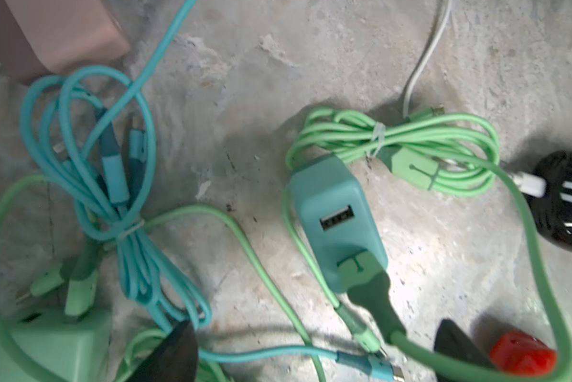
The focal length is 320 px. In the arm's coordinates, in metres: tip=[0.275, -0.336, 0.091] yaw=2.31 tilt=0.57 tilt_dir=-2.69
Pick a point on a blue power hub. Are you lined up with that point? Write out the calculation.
Blue power hub: at (326, 191)
Spot straight below the gripper: (289, 259)
Gap right in the picture ≈ 0.011 m
Gap up in the picture ≈ 0.036 m
Picture right, in the arm's axes = (cos(yaw), sin(yaw)) = (cos(2.31), sin(2.31)) = (-0.674, 0.739)
Picture up, in the arm's axes = (-sin(yaw), cos(yaw)) = (-0.739, -0.674)
Move = gap right · picture right + gap up · picture up = 0.011 · (-0.674, 0.739) + 0.036 · (-0.739, -0.674) = (-0.034, -0.016) m
Goal = tip + move = (0.275, -0.336) + (-0.034, -0.016) = (0.241, -0.352) m
Length of the move = √((-0.034)² + (-0.016)²) = 0.038 m
Lined up (within 0.02 m)? 0.038 ≥ 0.02, so no
